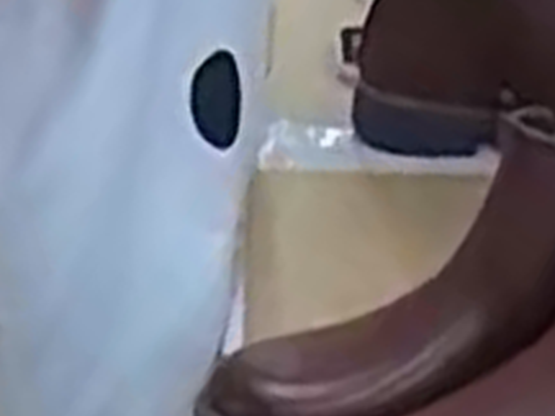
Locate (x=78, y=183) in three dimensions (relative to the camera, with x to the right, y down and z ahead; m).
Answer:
(-0.098, -0.012, 0.829)

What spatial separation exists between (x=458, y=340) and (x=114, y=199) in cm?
19.0

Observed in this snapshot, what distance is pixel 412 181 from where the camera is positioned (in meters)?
1.056

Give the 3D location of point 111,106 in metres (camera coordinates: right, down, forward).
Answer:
(-0.081, -0.049, 0.824)

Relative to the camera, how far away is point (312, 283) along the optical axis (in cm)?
106.2

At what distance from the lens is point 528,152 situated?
0.739m

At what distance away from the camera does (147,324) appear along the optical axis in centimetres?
84.2

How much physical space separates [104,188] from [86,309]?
0.062 metres

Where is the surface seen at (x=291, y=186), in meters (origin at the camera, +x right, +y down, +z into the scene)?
(0.009, -0.014, 1.078)

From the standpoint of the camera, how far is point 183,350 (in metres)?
0.847

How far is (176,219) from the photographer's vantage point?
840 millimetres

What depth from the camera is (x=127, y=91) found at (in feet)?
2.699

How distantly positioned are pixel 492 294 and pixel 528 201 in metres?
0.044

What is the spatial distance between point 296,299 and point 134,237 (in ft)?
0.783

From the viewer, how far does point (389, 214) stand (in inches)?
41.55

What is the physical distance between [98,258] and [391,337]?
6.31 inches

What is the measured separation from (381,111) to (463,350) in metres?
0.333

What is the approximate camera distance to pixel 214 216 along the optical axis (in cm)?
84.5
